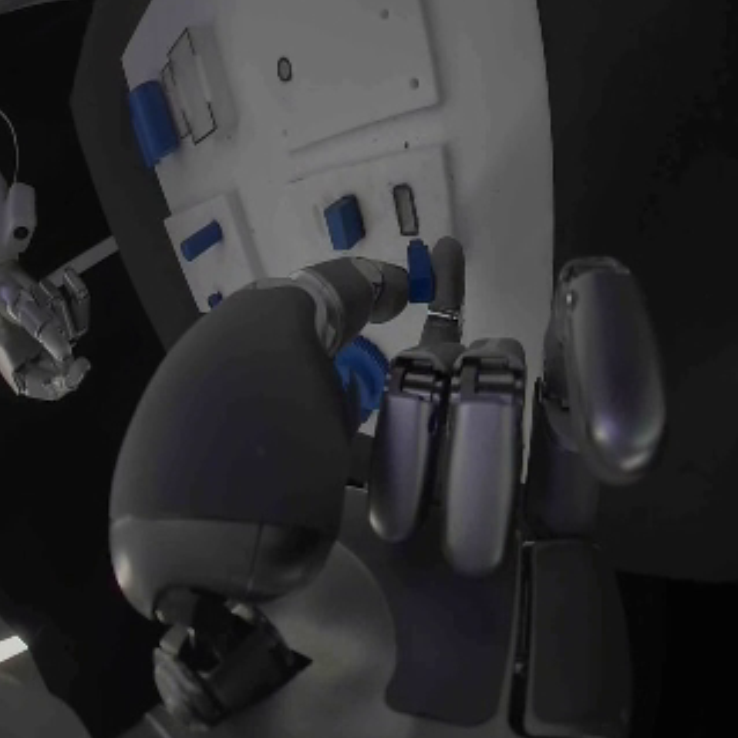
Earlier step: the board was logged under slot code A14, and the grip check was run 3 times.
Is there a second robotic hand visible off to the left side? Yes, there is.
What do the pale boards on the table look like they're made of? They look like they're made of white plastic.
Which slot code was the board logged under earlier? The board was logged under slot code A14.
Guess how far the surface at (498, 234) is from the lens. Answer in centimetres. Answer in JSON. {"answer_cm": 14.3}
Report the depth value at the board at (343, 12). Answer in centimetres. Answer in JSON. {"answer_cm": 10.8}
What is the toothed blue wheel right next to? It is next to the robot hand, partly hidden behind its thumb.
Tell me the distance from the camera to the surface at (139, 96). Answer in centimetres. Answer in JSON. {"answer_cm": 18.1}
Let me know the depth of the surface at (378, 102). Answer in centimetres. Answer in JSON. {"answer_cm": 12.8}
